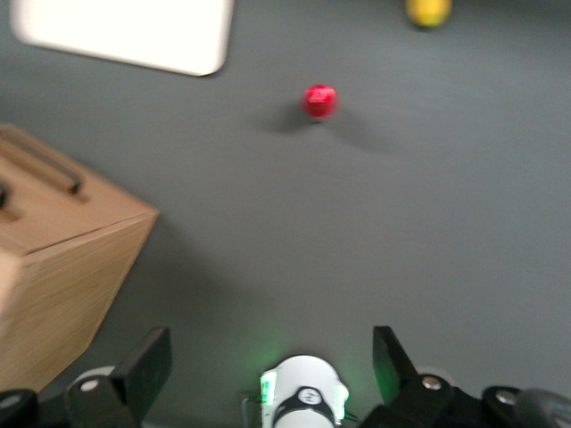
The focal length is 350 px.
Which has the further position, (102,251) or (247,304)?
(247,304)

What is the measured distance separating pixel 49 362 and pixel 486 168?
0.884m

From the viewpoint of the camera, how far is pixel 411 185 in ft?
2.172

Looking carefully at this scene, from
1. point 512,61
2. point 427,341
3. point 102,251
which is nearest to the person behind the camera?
point 102,251

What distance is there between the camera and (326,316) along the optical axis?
0.726 meters

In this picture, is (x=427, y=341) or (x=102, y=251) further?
(x=427, y=341)

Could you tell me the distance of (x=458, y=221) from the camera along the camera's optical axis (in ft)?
2.206

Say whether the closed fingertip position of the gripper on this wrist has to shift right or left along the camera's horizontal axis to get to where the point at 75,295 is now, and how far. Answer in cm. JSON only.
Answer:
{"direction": "left", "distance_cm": 33.4}

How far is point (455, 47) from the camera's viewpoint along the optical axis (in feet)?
1.998

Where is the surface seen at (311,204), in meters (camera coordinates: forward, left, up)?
(0.678, -0.044, 0.019)

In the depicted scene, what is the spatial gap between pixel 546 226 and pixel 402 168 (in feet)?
1.013

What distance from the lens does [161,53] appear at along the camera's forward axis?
0.637 m

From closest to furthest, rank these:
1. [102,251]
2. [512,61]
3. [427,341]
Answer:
[102,251] → [512,61] → [427,341]

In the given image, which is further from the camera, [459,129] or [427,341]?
[427,341]

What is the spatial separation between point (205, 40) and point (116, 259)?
433 millimetres

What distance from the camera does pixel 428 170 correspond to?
0.655 m

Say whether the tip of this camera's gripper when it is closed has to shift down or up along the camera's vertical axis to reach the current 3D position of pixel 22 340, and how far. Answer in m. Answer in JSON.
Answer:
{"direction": "down", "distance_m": 0.123}

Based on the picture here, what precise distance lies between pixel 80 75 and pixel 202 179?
0.997 feet

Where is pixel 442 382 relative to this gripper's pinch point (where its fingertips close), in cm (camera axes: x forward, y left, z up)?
(-6.0, -5.2, 0.6)

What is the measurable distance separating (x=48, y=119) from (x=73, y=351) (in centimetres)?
47.4

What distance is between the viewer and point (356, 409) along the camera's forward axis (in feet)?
2.526

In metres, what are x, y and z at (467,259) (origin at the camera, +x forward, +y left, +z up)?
(0.688, -0.359, -0.090)

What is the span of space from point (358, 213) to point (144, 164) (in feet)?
1.433

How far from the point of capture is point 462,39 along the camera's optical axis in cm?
60.6

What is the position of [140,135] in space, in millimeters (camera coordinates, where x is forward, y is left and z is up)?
(674, 293, 155)

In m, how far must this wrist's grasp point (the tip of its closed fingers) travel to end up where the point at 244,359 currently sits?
0.663

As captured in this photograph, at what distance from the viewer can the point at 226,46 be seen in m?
0.627
